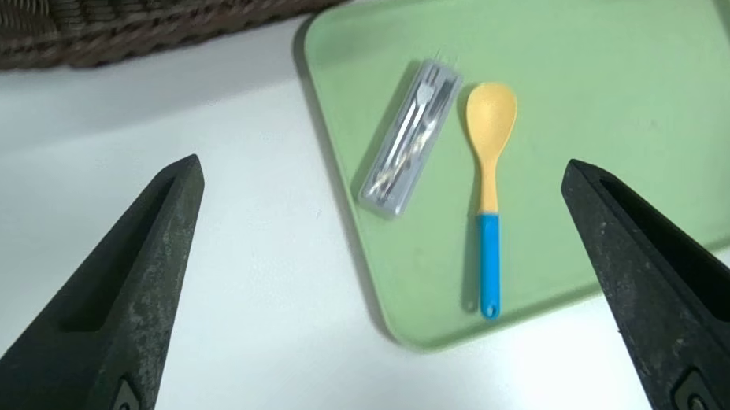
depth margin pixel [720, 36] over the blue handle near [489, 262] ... 0.08 m.
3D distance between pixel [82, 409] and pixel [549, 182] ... 0.39 m.
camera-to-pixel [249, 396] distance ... 0.35 m.
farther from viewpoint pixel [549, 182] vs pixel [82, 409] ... Pixel [549, 182].
